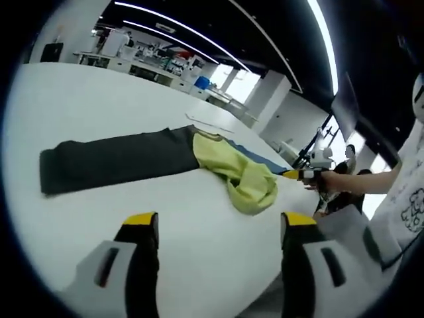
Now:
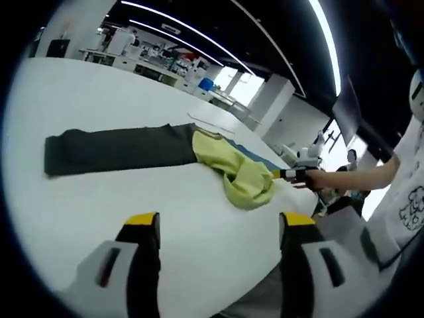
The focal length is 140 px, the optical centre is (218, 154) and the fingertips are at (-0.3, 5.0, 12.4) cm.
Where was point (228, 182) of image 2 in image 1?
[232, 187]
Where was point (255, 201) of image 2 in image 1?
[259, 205]
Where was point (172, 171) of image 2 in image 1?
[174, 180]
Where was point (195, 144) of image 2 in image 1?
[195, 148]
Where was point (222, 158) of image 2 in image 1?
[225, 162]
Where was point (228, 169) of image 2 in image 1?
[232, 174]
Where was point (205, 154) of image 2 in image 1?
[207, 159]
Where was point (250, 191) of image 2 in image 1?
[254, 196]
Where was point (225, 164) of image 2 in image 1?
[228, 168]
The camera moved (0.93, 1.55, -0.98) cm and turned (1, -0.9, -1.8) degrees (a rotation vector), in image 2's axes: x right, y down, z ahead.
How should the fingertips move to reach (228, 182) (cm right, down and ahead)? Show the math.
Match in image 1: (232, 187)
Lens distortion: small
Without the rotation = (232, 187) rotated by (-1, 0.9, 1.8) degrees = (233, 190)
Disparity in y = 190 - 182 = 8 px, too small to triangulate
Estimated depth ≈ 29.2 cm
Right of the camera ≈ 2.2 cm
Down from the camera ≈ 6.0 cm
Offset = (right, down, depth) - fingertips = (2.2, 6.0, 29.2) - (-0.3, 5.0, 12.4) = (2.5, 1.0, 16.8) cm
If I closed now, would that point be between the fingertips? no
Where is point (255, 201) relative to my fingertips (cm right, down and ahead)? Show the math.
Match in image 1: (259, 205)
Lens distortion: small
Without the rotation = (259, 205) rotated by (-1, 0.9, 1.8) degrees = (260, 209)
Disparity in y = 209 - 201 = 8 px, too small to triangulate
Estimated depth ≈ 28.9 cm
Right of the camera ≈ 8.2 cm
Down from the camera ≈ 10.5 cm
Offset = (right, down, depth) - fingertips = (8.2, 10.5, 28.9) - (-0.3, 5.0, 12.4) = (8.5, 5.5, 16.5) cm
If I closed now, would that point be between the fingertips? no
